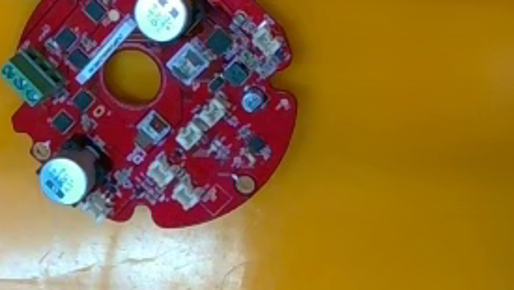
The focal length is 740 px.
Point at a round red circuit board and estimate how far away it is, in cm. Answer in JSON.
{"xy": [154, 103], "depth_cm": 23.1}
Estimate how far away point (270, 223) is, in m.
0.27
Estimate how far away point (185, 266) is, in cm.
27.3
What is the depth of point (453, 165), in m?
0.26
